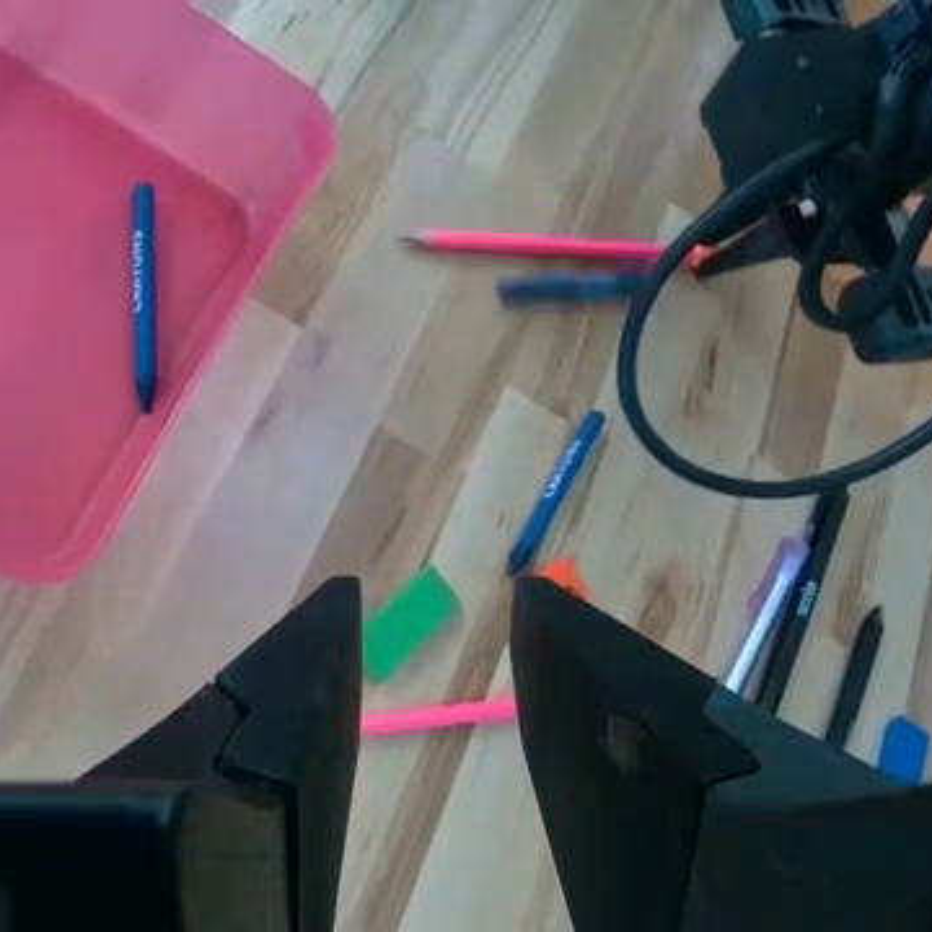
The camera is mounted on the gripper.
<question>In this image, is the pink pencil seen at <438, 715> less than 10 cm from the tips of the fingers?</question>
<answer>nope</answer>
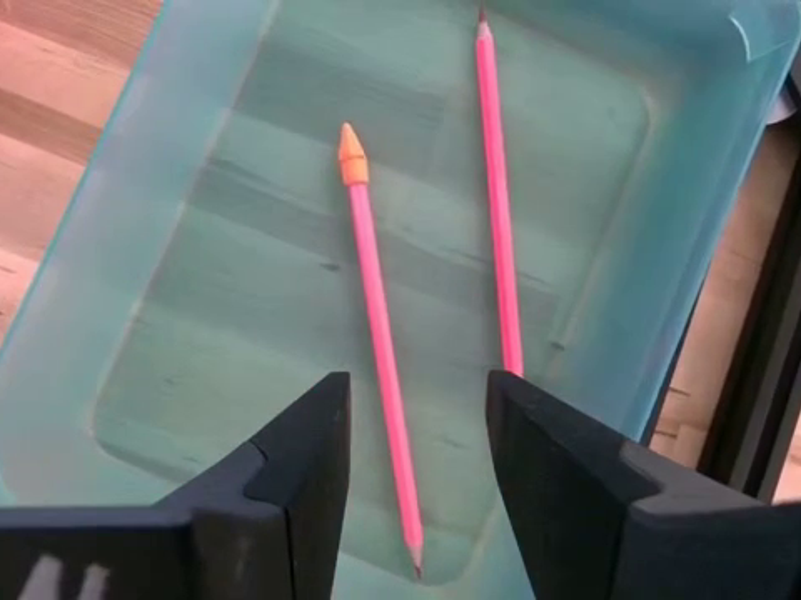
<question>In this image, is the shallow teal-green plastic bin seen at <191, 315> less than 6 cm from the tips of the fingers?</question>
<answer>nope</answer>
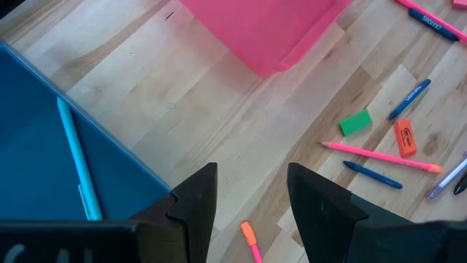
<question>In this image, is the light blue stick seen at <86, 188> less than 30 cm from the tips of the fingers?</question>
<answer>yep</answer>
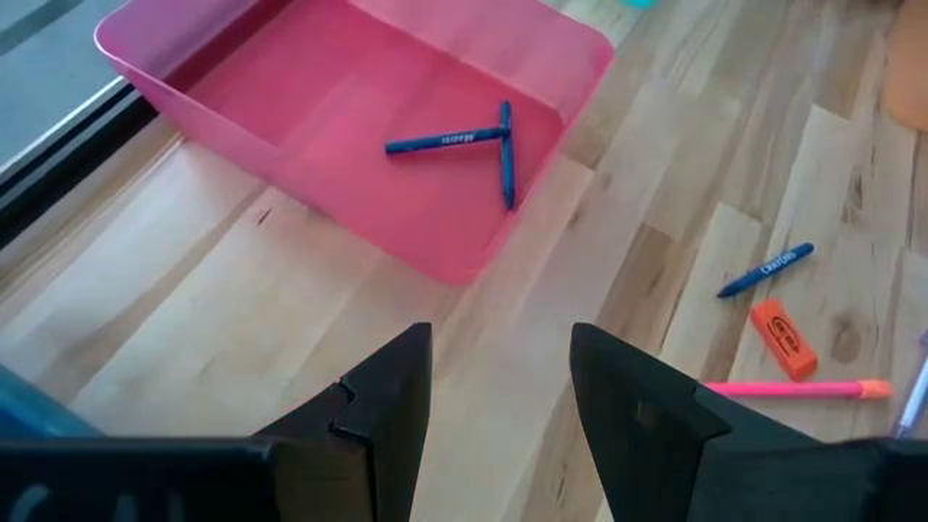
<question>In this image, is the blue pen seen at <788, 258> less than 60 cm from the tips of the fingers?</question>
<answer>yep</answer>
